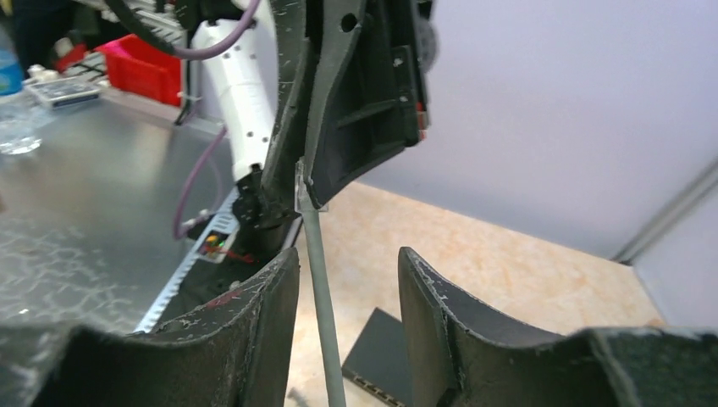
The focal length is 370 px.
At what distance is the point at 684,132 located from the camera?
0.67 m

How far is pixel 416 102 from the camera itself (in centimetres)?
18.8

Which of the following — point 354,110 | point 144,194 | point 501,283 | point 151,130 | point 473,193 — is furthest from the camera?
point 473,193

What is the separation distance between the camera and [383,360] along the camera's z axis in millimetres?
446

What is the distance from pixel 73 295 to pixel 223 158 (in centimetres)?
33.9

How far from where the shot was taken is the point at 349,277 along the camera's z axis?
1.842 ft

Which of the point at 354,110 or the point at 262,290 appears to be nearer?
the point at 262,290

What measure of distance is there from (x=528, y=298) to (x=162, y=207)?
2.045 ft

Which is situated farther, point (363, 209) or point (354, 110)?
point (363, 209)

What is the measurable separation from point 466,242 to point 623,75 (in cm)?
39.3

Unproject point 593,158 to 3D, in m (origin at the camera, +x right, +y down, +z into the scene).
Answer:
(0.466, -0.093, 0.721)

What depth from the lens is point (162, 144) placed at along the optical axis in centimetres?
67.4

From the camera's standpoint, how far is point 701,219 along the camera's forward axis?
706 millimetres

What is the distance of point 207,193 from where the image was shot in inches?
24.02

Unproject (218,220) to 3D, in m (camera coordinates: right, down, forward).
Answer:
(-0.221, 0.022, 0.572)

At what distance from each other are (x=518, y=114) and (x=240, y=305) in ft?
2.34

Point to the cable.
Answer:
(322, 289)

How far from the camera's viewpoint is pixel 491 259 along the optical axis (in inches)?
27.01
